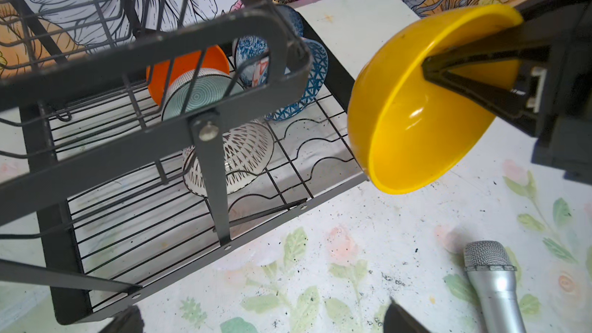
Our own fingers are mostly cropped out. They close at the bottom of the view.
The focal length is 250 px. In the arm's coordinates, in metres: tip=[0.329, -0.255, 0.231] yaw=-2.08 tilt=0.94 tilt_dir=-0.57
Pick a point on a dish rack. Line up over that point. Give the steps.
Dish rack: pixel (214, 182)
Where the gripper would land: (247, 316)
Gap right in the picture: about -0.025 m
Gap up in the picture: about 0.064 m
Picture right, in the arm's axes = (cos(yaw), sin(yaw)) = (cos(-2.08), sin(-2.08)) = (-0.487, -0.873)
Picture up, in the arm's axes = (-sin(yaw), cos(yaw)) = (0.873, -0.487)
Move = gap right * picture right + gap up * picture up = -0.025 * (-0.487, -0.873) + 0.064 * (0.873, -0.487) = (0.068, -0.009) m
Goal = tip + move = (0.329, -0.255) + (0.068, -0.009) = (0.397, -0.264) m
Length of the move = sqrt(0.068^2 + (-0.009)^2) = 0.069 m
Lined up before the move (within 0.02 m)? 0.069 >= 0.02, so no
